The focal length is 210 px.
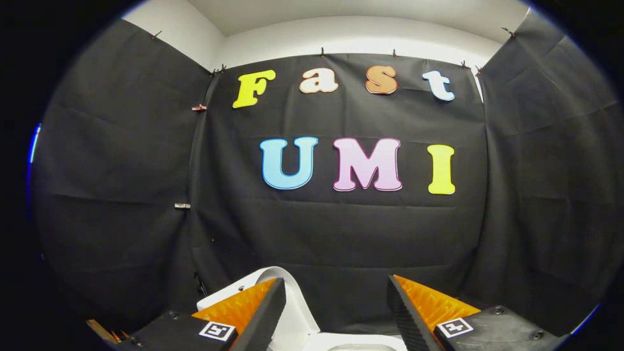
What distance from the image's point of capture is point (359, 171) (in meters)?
1.002

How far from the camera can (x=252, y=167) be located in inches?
43.76

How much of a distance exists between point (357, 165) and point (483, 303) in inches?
43.83

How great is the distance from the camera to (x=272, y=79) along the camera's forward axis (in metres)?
1.345

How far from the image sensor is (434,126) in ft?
3.331

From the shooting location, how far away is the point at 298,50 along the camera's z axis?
4.694ft

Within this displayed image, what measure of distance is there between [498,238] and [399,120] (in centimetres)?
91.9

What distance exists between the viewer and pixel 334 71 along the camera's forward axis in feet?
4.112

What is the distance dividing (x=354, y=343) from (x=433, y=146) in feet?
3.626

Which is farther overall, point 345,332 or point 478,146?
point 478,146

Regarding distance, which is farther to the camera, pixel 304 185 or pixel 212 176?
pixel 212 176

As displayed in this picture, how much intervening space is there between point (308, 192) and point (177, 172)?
0.828 m

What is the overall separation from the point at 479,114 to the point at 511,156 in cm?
41.1

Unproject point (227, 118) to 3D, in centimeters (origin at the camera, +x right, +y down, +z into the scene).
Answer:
(-57.4, -44.6, 129.1)

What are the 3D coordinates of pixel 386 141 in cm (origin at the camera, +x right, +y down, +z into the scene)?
(38.0, -20.9, 103.2)

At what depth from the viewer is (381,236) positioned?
900mm

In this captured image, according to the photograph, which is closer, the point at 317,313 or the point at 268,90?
the point at 317,313

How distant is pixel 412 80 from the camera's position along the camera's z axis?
3.720 ft

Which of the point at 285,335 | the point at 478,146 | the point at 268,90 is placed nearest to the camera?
the point at 285,335

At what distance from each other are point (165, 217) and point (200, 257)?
0.349 metres

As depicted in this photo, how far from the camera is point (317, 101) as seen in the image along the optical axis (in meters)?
1.194

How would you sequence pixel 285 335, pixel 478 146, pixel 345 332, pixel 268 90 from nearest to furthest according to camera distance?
pixel 285 335 → pixel 345 332 → pixel 478 146 → pixel 268 90

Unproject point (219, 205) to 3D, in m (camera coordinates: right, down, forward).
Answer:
(-0.526, 0.180, 1.089)
